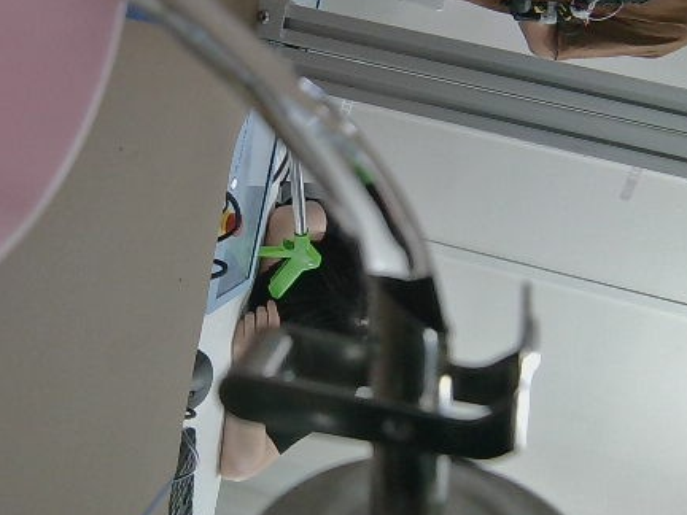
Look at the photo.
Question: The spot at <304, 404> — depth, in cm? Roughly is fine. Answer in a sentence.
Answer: Looking through the camera, the spot at <304, 404> is about 18 cm away.

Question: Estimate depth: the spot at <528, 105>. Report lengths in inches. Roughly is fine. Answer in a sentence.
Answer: Relative to the camera, the spot at <528, 105> sits at a depth of 21 in.

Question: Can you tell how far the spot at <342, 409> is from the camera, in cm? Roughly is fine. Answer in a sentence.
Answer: In this image, the depth of the spot at <342, 409> is roughly 18 cm.

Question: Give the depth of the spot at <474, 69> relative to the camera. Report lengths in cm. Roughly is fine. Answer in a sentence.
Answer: The spot at <474, 69> has a depth from the camera of 54 cm.

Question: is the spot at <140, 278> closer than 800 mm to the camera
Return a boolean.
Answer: True

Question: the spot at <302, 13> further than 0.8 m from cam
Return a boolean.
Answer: False

